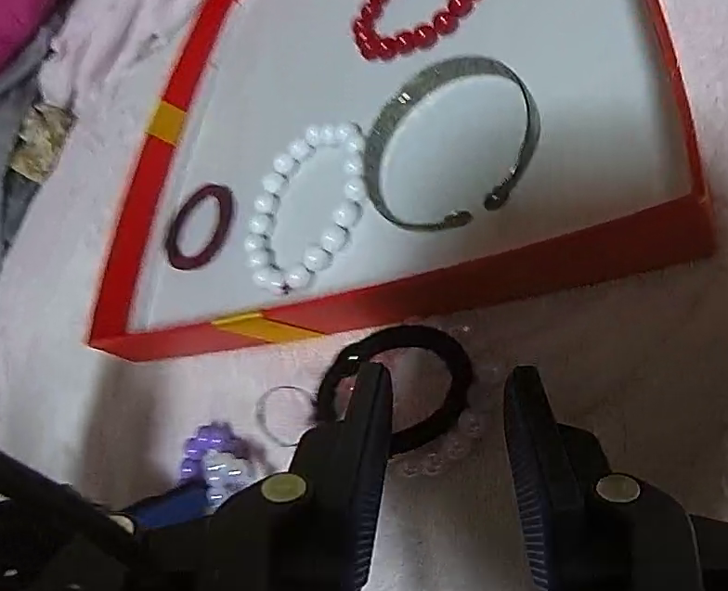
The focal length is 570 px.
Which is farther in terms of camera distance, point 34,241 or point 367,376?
point 34,241

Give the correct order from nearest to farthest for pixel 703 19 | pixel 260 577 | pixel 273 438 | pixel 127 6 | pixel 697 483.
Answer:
pixel 260 577 < pixel 697 483 < pixel 703 19 < pixel 273 438 < pixel 127 6

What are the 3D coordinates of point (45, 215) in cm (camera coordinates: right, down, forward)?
(-36.9, -8.0, 57.7)

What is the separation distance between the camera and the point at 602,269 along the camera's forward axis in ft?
0.416

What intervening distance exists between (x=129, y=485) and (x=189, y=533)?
0.206 metres

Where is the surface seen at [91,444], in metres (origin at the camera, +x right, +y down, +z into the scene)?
(-0.159, 0.089, 0.297)

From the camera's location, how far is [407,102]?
0.642ft

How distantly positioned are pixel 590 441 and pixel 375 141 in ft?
0.453

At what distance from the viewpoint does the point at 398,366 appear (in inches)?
6.63

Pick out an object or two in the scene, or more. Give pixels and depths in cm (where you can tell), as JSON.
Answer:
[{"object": "black hair tie", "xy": [402, 385]}, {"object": "red tray", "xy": [430, 292], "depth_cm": 14.5}]

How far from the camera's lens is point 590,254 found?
121 millimetres

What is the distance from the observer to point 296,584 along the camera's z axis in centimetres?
7.4

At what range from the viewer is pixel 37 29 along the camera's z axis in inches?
28.71

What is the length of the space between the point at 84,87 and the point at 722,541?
31.12 inches

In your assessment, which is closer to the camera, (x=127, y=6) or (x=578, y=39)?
(x=578, y=39)

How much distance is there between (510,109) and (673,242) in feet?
0.252

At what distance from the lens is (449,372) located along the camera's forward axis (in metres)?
0.155

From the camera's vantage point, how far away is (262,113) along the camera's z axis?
271mm
